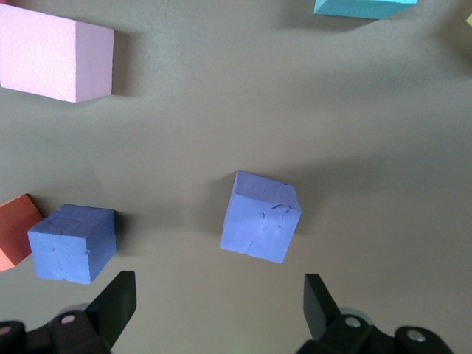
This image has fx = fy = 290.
<question>If the picture were mirrored top-to-bottom, would the light blue block at pixel (264,210) then sit nearer the bottom edge than the pink block at pixel (54,57)?</question>
<answer>No.</answer>
<question>If the wrist camera were aimed at the pink block at pixel (54,57), which way should it pan to aim at the light blue block at pixel (264,210), right or left?</question>
<answer>Right.</answer>
<question>Interpolating halfway from the light blue block at pixel (264,210) toward the pink block at pixel (54,57), is the new point to the right or left of where you started?</question>
<answer>Left.</answer>
<question>Using top-left origin pixel coordinates, which of the light blue block at pixel (264,210) or the pink block at pixel (54,57) has the minimum vertical coordinate?</question>
<answer>The pink block.</answer>
